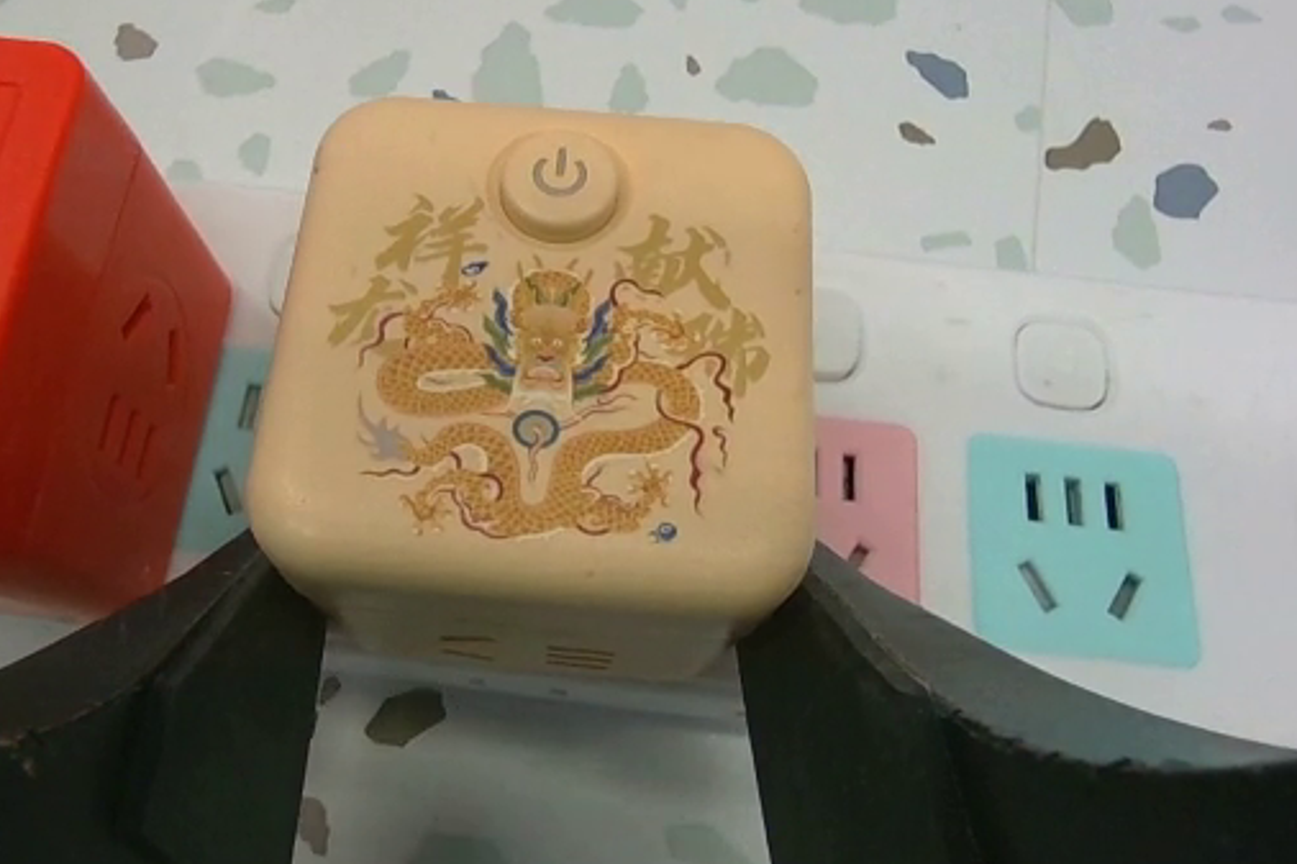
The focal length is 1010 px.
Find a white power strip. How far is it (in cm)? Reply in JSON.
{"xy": [939, 352], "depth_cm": 19.9}
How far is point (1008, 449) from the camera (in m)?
0.192
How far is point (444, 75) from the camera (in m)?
0.220
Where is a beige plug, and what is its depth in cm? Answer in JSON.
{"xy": [534, 452], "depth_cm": 9.7}
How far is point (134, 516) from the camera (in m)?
0.150
